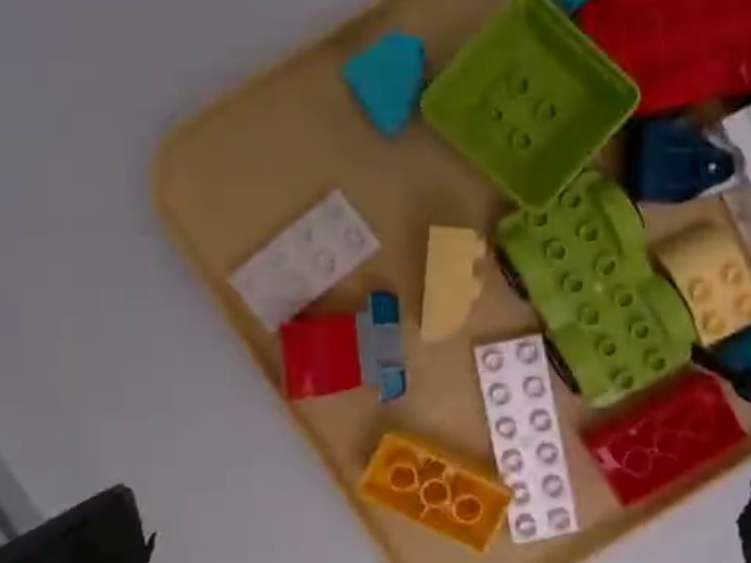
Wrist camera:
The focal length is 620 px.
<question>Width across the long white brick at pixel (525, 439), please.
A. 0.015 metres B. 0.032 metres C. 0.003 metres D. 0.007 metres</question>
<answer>B</answer>
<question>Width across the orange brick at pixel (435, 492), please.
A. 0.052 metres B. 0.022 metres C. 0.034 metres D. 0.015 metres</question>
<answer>C</answer>
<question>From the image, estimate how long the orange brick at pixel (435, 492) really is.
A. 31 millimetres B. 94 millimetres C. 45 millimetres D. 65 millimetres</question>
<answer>D</answer>
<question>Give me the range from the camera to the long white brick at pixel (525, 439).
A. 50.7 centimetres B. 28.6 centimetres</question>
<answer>B</answer>
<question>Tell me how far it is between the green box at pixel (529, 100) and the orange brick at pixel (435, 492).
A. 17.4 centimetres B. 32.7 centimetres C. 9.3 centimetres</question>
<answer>A</answer>
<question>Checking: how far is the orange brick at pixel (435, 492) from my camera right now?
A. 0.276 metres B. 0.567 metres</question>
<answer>A</answer>
